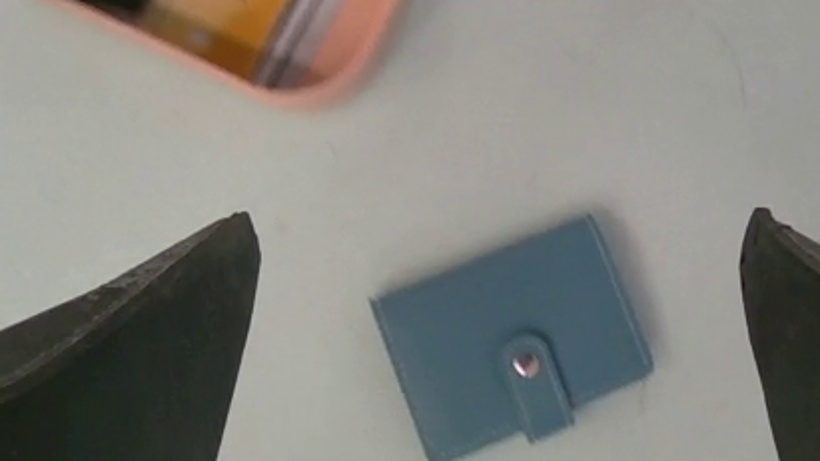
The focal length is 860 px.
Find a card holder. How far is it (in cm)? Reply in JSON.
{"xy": [513, 338], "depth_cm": 36.6}
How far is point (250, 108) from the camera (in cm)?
39.6
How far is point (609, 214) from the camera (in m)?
0.399
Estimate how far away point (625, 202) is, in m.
0.400
